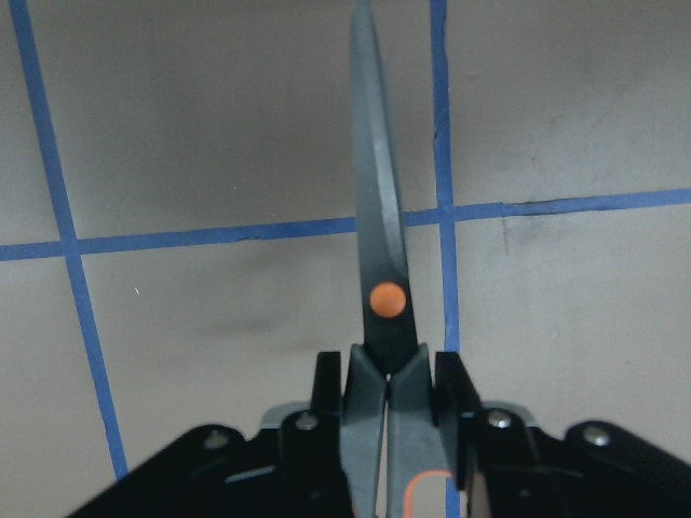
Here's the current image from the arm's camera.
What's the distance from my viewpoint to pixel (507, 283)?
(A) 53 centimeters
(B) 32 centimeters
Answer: (B)
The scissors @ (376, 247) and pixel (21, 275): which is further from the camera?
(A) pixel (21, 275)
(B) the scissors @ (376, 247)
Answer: (A)
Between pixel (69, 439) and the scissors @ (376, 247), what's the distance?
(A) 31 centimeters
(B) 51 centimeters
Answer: (A)
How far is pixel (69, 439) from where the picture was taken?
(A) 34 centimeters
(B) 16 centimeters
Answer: (A)
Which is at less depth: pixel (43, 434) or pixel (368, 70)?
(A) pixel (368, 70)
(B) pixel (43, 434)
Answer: (A)
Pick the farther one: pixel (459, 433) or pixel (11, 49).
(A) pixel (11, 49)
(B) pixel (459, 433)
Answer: (A)
